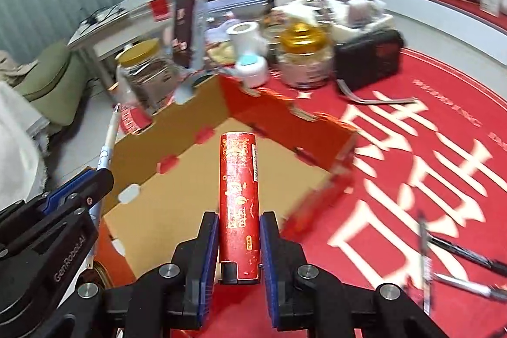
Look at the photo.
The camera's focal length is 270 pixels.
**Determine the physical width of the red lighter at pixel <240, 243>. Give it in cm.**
1.8cm

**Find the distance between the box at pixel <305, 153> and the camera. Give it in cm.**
35.6cm

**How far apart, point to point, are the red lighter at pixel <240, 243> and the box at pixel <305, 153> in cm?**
26.4cm

